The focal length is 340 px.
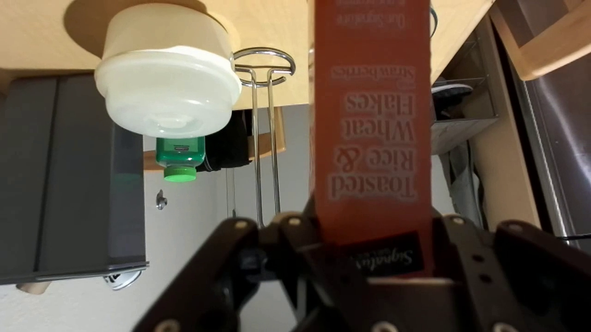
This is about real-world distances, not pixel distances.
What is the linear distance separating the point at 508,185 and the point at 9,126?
5.901 feet

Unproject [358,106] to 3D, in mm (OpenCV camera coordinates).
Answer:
(22, -23, 127)

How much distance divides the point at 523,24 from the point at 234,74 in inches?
19.07

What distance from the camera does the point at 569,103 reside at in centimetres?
147.9

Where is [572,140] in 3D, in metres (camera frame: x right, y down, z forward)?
(1.159, -0.110, 1.435)

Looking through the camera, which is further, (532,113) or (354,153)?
(532,113)

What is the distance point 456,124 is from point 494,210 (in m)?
0.493

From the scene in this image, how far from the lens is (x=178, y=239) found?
5.088 ft

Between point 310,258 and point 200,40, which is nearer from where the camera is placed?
point 310,258

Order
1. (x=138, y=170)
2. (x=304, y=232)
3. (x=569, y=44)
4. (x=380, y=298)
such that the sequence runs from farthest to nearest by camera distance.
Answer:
(x=138, y=170), (x=569, y=44), (x=304, y=232), (x=380, y=298)

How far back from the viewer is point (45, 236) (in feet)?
1.760

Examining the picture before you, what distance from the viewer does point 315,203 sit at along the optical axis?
0.415 ft

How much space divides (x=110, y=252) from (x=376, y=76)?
543mm

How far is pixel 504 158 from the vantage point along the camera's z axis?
160.7cm

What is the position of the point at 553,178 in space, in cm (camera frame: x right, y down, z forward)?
(105.4, 4.9, 140.3)

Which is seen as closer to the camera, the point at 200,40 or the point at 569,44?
the point at 200,40

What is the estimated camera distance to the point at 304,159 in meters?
2.206

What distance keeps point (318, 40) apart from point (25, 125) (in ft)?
2.199

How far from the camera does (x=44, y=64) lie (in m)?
0.587

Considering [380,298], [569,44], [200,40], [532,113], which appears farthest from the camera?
[532,113]

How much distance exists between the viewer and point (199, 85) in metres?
0.462

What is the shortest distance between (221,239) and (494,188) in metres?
1.891

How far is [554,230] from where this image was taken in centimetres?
138.2
